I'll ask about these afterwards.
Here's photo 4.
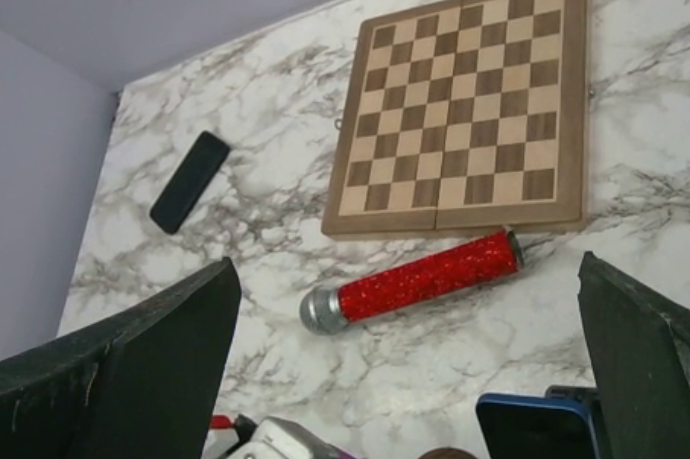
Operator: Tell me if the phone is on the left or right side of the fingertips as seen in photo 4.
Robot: Right.
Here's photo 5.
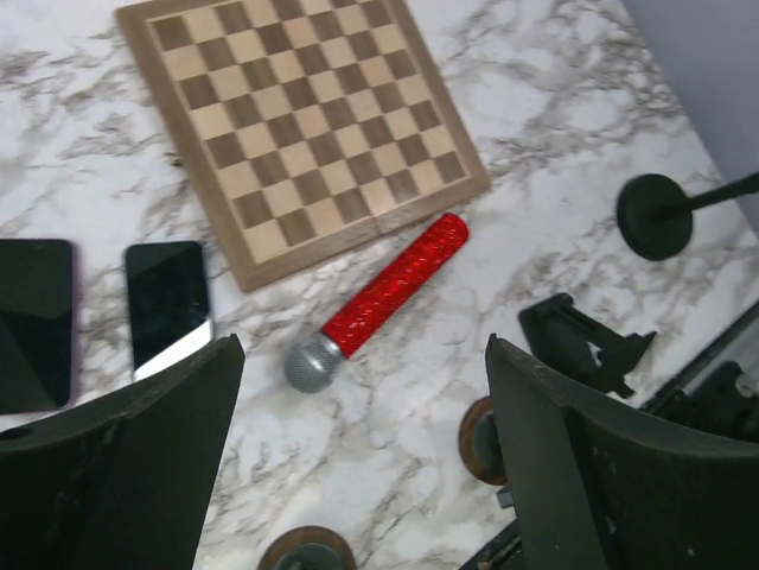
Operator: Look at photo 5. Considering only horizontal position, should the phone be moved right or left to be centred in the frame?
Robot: Right.
